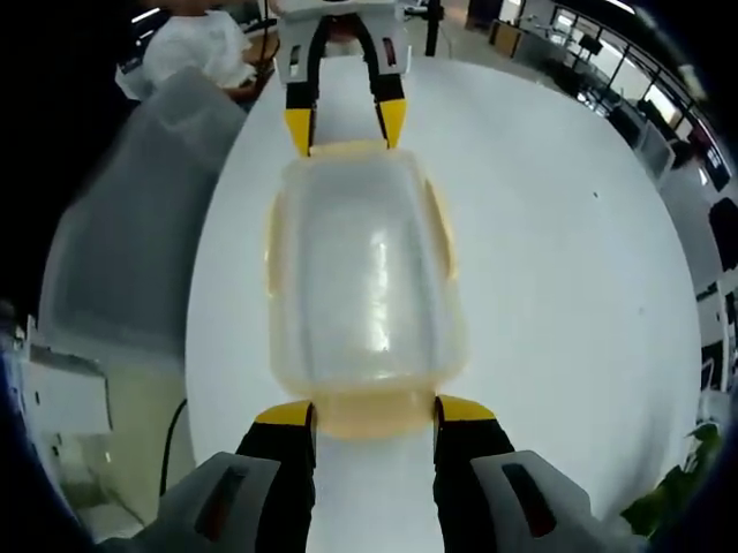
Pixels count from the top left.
> Please compute the straight-line distance between the point at [434, 187] and the point at [180, 245]. In cm, please. Reply in plain English.
I'd say 31 centimeters.
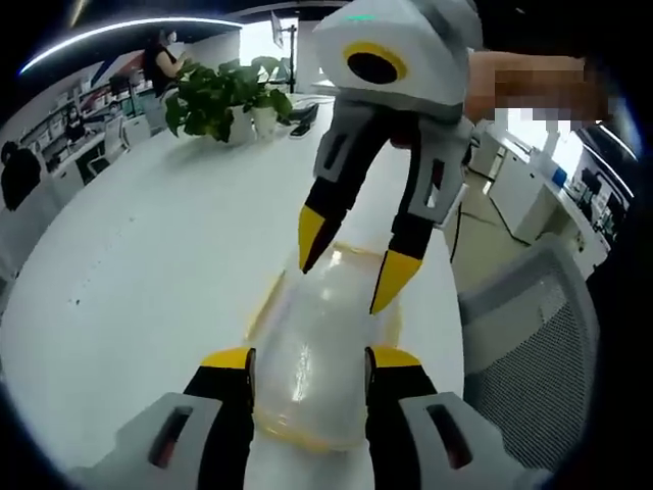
> Please compute the straight-line distance between the point at [177, 96] and the point at [190, 103]. In cm, please. Reply in plain English.
I'd say 5 centimeters.
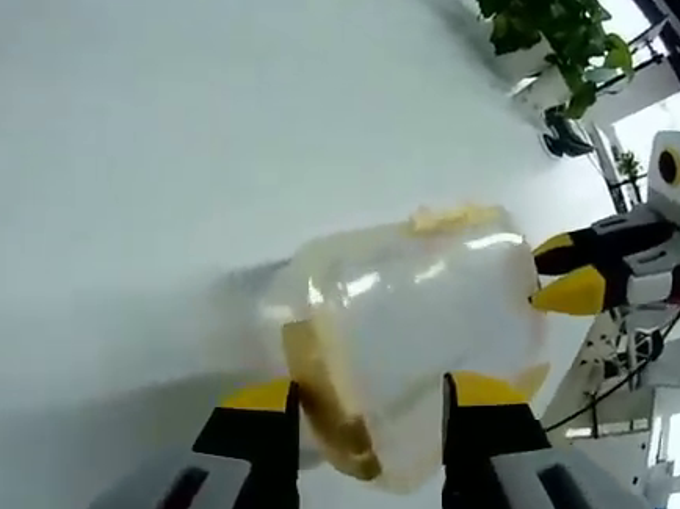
> Please compute the straight-line distance between the point at [202, 146] and the point at [151, 46]. In cm, please. Reply in plain English.
I'd say 8 centimeters.
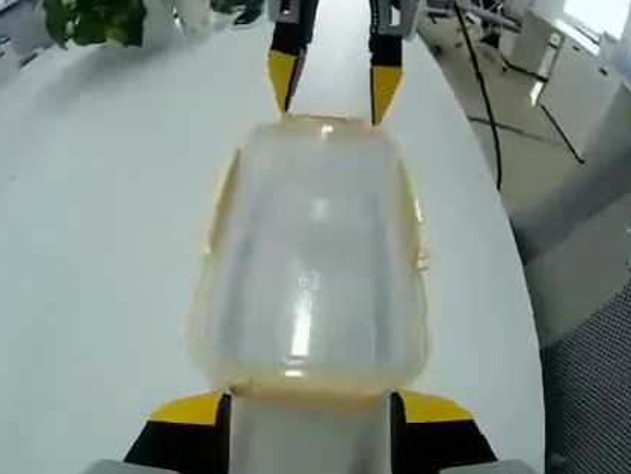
> Please compute the straight-line distance between the point at [150, 462] and the point at [344, 427]. In cm, please. Reply in plain English.
I'd say 14 centimeters.
